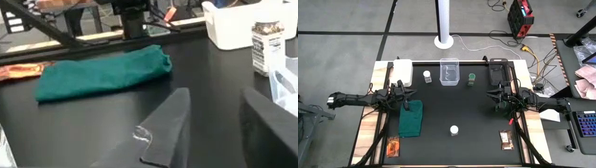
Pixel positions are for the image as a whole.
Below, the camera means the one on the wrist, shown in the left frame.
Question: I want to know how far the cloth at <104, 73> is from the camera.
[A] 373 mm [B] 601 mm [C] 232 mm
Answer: B

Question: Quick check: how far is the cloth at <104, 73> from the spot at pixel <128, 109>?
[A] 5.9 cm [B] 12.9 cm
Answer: B

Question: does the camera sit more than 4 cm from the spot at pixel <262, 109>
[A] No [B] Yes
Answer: B

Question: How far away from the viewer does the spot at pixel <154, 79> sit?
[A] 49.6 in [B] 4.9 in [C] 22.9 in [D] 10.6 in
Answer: C

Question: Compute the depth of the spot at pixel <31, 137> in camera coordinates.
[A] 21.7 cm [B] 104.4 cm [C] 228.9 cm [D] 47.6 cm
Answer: D

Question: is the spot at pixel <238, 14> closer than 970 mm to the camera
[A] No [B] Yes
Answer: B

